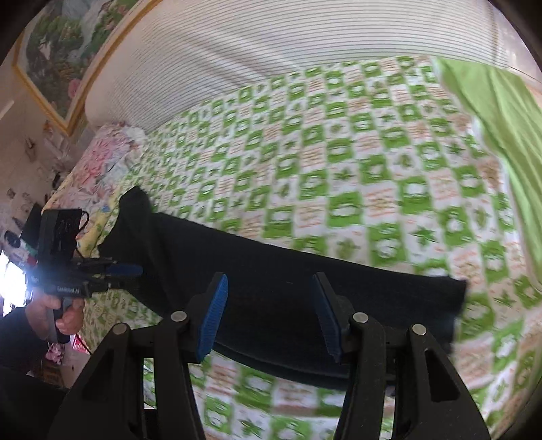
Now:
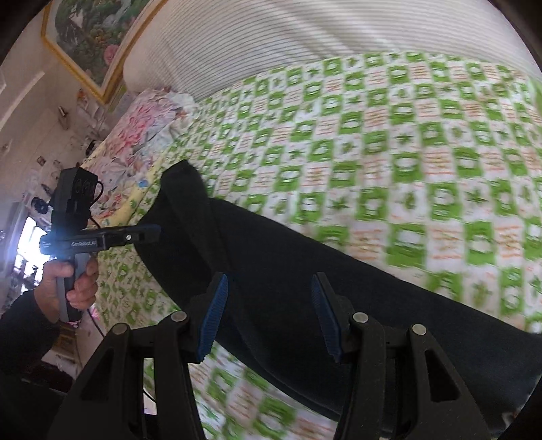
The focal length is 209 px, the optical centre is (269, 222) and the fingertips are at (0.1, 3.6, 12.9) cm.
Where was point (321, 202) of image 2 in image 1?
[227, 204]
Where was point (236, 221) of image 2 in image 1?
[174, 228]
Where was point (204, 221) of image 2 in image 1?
[150, 231]
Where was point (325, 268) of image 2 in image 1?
[233, 252]
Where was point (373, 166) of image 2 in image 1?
[263, 171]
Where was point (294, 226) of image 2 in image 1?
[208, 224]
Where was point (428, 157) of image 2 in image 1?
[305, 154]
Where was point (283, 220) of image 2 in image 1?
[202, 221]
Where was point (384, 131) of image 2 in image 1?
[276, 142]
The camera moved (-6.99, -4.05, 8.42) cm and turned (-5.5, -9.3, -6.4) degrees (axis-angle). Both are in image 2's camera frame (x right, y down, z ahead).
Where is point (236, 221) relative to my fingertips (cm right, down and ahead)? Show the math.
In image 1: (174, 228)
Lens distortion: too large to triangulate
Depth ≈ 26.9 cm
Right of the camera = (x − centre x) × depth ÷ focal length = (236 − 269) × 26.9 ÷ 209 = -4.2 cm
Down from the camera = (y − centre y) × depth ÷ focal length = (221 − 222) × 26.9 ÷ 209 = -0.1 cm
Offset = (right, down, depth) − fingertips = (-4.2, -0.1, 26.9) − (0.1, 3.6, 12.9) = (-4.3, -3.7, 14.0) cm
Between the fingers? no
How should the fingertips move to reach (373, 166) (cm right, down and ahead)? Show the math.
In image 1: (263, 171)
Lens distortion: too large to triangulate
Depth ≈ 21.5 cm
Right of the camera ≈ 12.0 cm
Down from the camera ≈ -6.5 cm
Offset = (right, down, depth) − fingertips = (12.0, -6.5, 21.5) − (0.1, 3.6, 12.9) = (11.9, -10.1, 8.6) cm
Between the fingers? no
